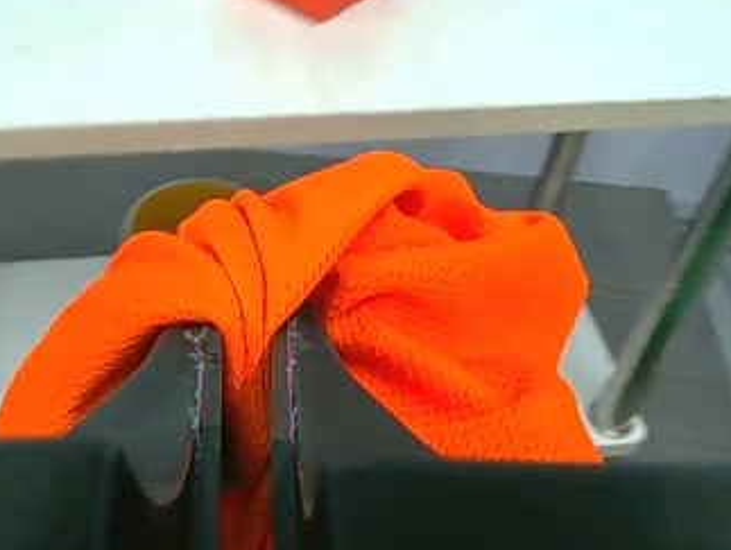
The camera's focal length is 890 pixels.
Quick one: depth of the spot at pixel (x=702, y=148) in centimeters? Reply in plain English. 84.5 cm or so.
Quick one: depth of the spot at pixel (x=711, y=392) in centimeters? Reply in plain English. 72.7 cm or so.
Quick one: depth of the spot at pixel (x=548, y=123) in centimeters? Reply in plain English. 37.4 cm or so.
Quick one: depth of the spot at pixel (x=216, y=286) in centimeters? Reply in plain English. 11.9 cm or so.
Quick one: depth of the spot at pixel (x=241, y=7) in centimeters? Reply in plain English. 38.8 cm or so.
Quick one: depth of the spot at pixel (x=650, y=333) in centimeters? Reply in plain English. 54.2 cm or so.
